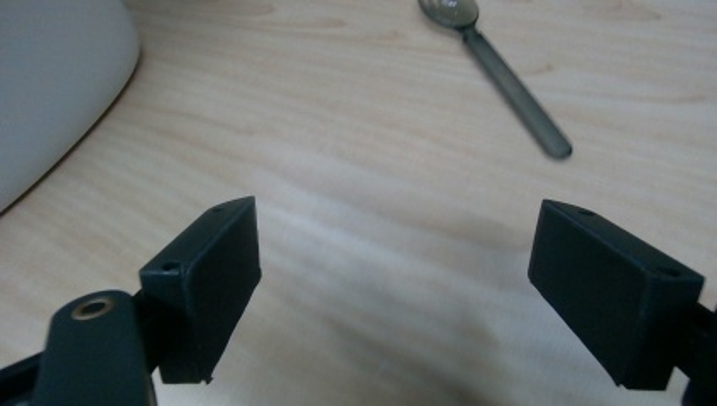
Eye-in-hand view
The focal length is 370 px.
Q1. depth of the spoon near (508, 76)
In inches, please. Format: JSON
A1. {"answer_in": 7.0}

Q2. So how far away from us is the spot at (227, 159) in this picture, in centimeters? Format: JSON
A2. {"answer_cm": 16.7}

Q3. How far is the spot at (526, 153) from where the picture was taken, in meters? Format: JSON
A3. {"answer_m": 0.157}

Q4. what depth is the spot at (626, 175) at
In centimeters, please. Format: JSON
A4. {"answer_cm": 14.8}

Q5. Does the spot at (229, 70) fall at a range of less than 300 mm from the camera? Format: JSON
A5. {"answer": true}

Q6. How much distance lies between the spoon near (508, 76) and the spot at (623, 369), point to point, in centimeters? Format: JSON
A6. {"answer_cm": 14.6}

